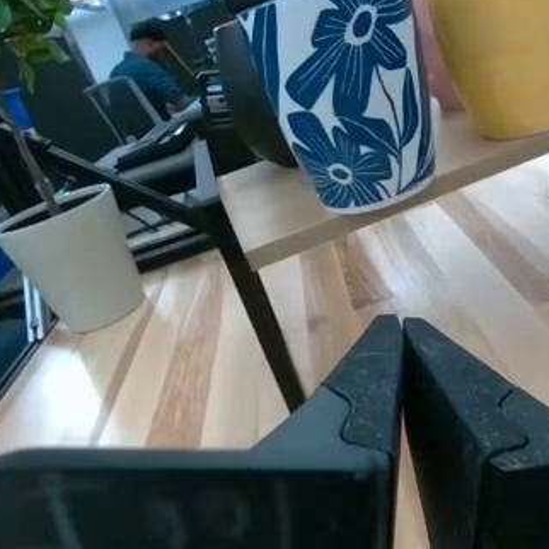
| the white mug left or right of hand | Left. |
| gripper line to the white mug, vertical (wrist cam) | Up by 33 mm. |
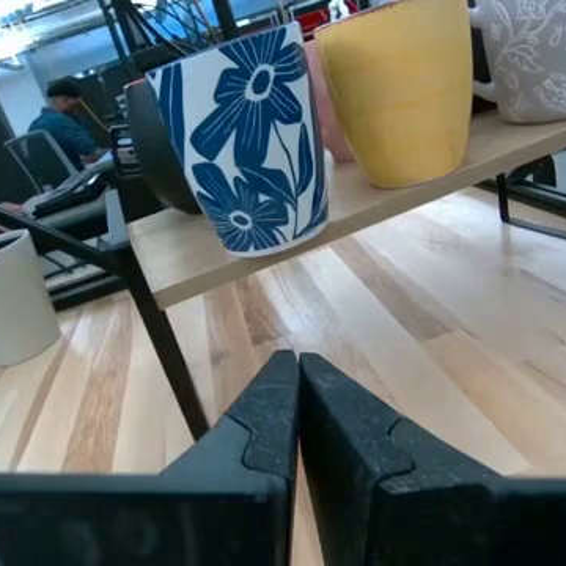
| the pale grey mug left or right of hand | Right. |
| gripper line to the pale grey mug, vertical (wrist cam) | Up by 79 mm. |
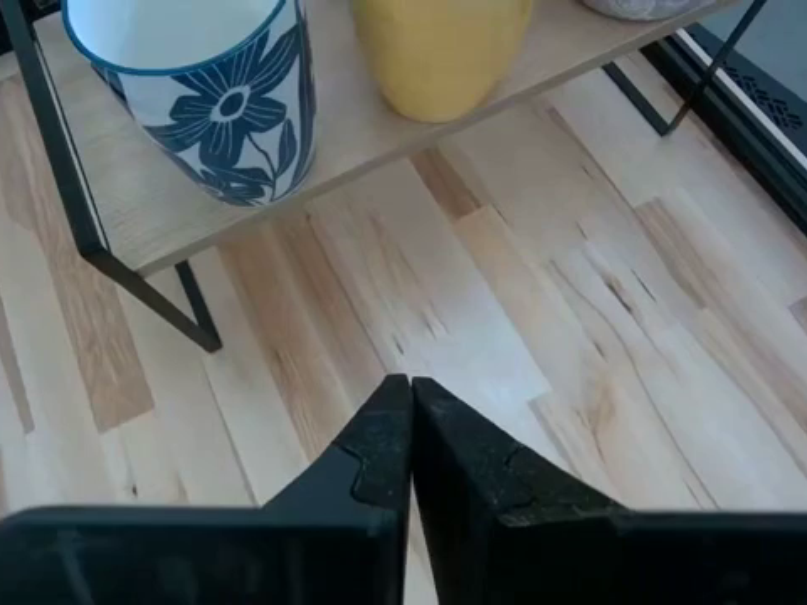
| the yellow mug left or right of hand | Right. |
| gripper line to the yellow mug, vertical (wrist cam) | Up by 80 mm. |
